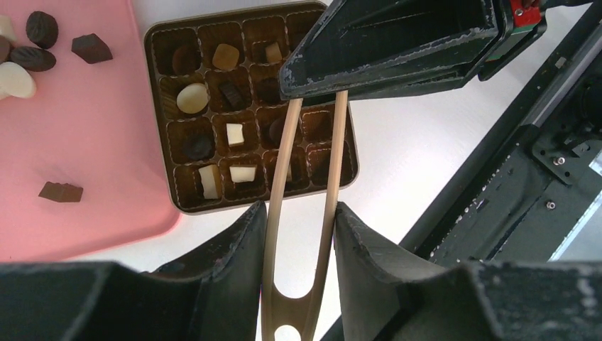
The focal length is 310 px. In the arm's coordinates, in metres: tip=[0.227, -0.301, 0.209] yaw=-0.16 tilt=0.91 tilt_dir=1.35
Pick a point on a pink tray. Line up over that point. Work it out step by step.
Pink tray: at (80, 138)
Going straight down, the gripper lands at: (290, 194)
Error right in the image ≈ -0.228 m
Error up in the image ≈ 0.061 m
Image right, in the arm's axes = (cos(yaw), sin(yaw)) = (cos(-0.16), sin(-0.16)) = (0.987, -0.159)
Image up, in the arm's axes = (-sin(yaw), cos(yaw)) = (0.159, 0.987)
Move = error right * image right + error up * image up = -0.228 * (0.987, -0.159) + 0.061 * (0.159, 0.987) = (-0.215, 0.096) m
Goal = tip + move = (0.227, -0.301) + (-0.215, 0.096) = (0.012, -0.205) m
Length of the move = sqrt((-0.215)^2 + 0.096^2) = 0.235 m
Lined up already (within 0.02 m)? 0.235 >= 0.02, so no
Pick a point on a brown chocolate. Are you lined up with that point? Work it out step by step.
Brown chocolate: at (42, 26)
Going straight down, the gripper lands at: (290, 194)
Error right in the image ≈ -0.256 m
Error up in the image ≈ 0.174 m
Image right, in the arm's axes = (cos(yaw), sin(yaw)) = (cos(-0.16), sin(-0.16)) = (0.987, -0.159)
Image up, in the arm's axes = (-sin(yaw), cos(yaw)) = (0.159, 0.987)
Move = error right * image right + error up * image up = -0.256 * (0.987, -0.159) + 0.174 * (0.159, 0.987) = (-0.225, 0.212) m
Goal = tip + move = (0.227, -0.301) + (-0.225, 0.212) = (0.002, -0.089) m
Length of the move = sqrt((-0.225)^2 + 0.212^2) = 0.309 m
Lined up (within 0.02 m)? 0.309 >= 0.02, so no
